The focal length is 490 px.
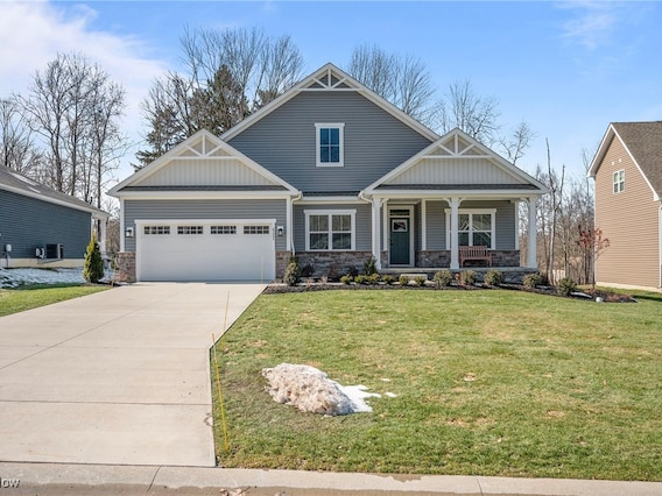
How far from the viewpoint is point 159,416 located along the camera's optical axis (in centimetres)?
466

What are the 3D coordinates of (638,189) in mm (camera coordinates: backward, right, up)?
(-22004, 13647, 2618)

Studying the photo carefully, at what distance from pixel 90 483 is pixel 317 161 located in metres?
17.2

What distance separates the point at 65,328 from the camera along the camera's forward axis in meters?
8.60

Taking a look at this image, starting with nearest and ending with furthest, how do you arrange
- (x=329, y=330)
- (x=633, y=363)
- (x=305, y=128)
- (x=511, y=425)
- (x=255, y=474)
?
1. (x=255, y=474)
2. (x=511, y=425)
3. (x=633, y=363)
4. (x=329, y=330)
5. (x=305, y=128)

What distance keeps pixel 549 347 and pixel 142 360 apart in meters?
5.98

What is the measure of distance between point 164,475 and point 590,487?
304cm

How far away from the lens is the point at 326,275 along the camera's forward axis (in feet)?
61.0

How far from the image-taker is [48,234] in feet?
80.4

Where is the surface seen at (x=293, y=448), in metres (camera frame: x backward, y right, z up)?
(-3.91, -0.30, -1.59)

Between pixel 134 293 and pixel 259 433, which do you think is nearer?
pixel 259 433

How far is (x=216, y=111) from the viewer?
33819 mm

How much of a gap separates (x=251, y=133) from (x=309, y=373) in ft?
53.3

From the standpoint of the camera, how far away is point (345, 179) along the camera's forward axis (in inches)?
784

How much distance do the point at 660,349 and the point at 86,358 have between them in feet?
27.7

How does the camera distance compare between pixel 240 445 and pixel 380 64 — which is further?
pixel 380 64

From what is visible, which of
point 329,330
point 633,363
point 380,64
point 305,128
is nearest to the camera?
point 633,363

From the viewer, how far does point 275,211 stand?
17.4 metres

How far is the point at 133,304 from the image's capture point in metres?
11.6

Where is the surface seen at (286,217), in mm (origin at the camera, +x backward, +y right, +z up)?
(-17458, -1591, 1096)

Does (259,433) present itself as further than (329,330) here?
No

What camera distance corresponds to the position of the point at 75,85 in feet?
113

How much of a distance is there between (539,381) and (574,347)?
2271mm
